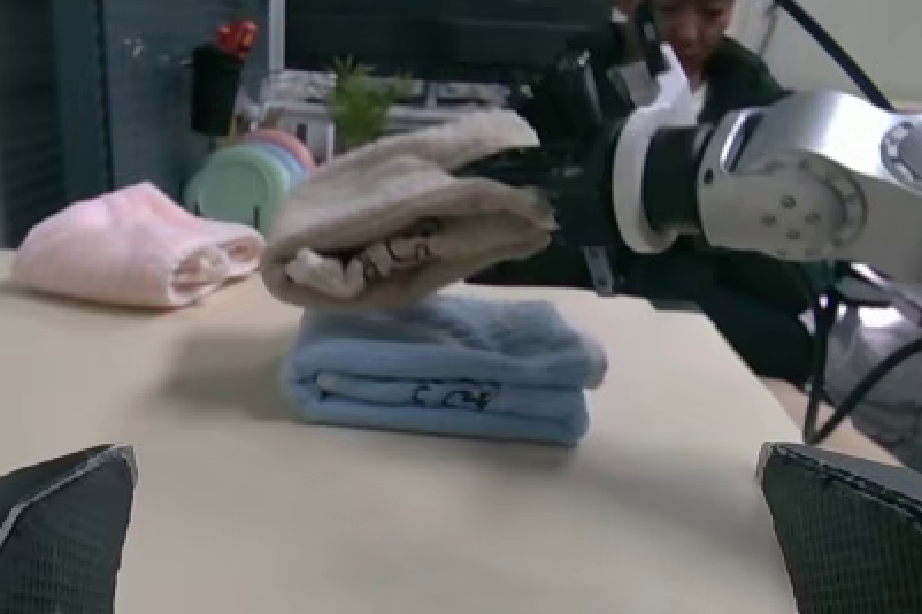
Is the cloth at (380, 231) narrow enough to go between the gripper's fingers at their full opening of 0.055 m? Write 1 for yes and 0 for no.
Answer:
0
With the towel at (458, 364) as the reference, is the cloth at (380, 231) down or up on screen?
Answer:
up
